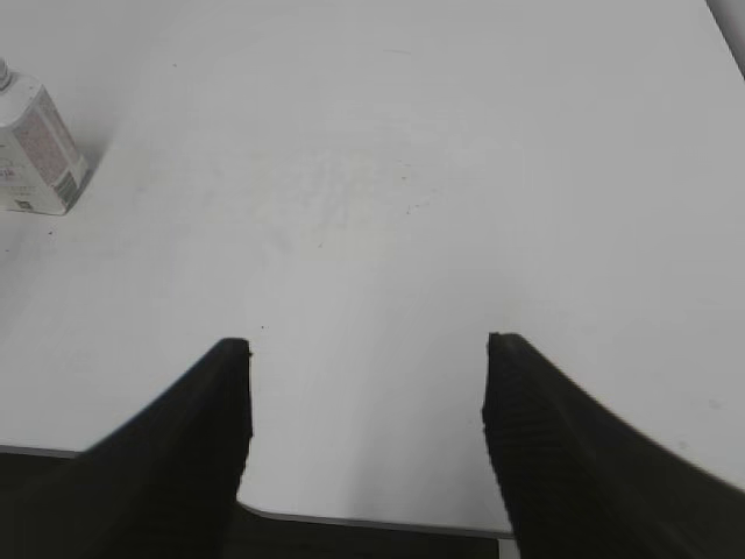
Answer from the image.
**What's the left/right, up/down, in/out move that gets the jaws onto the white ribbed cap located at x=6, y=76?**
Left 22.6 centimeters, up 2.7 centimeters, forward 28.9 centimeters.

**Along the gripper's pointing direction, would the bottle located at x=42, y=165 lie beyond a 10 centimeters advance? (Y/N)**
Y.

**is the bottle located at x=42, y=165 on the gripper's right side
(Y/N)**
N.

